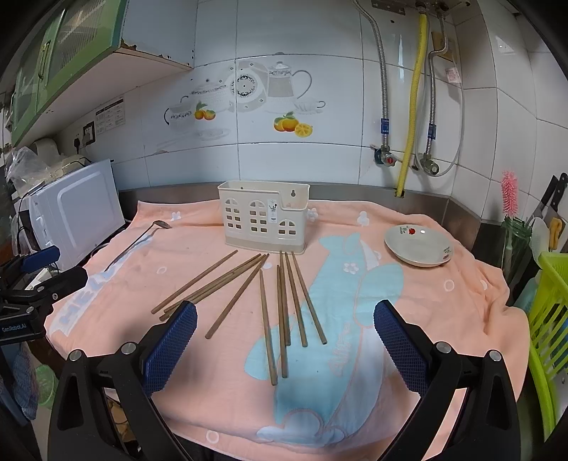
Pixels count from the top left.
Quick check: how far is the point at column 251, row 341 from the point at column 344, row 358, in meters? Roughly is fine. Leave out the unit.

0.13

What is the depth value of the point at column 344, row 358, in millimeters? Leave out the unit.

259

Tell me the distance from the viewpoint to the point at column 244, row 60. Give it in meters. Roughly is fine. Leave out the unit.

0.42

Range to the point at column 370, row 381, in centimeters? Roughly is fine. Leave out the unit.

22

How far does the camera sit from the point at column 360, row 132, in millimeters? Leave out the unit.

492

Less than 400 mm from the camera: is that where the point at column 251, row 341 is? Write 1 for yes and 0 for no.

1

